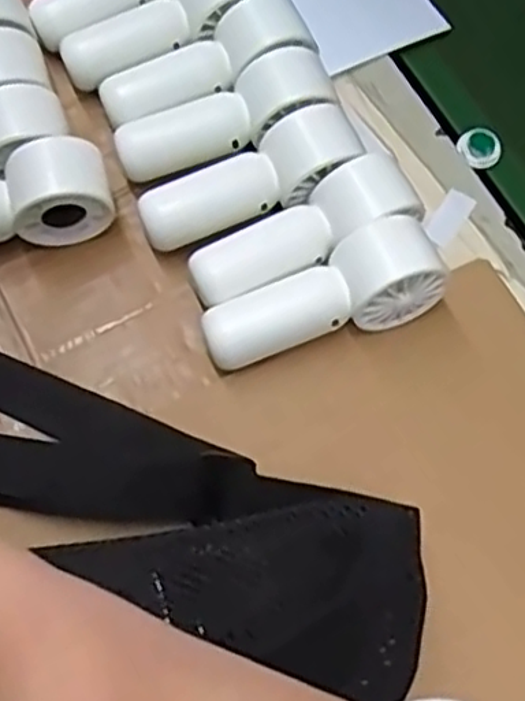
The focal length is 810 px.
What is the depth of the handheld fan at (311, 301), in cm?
37.0
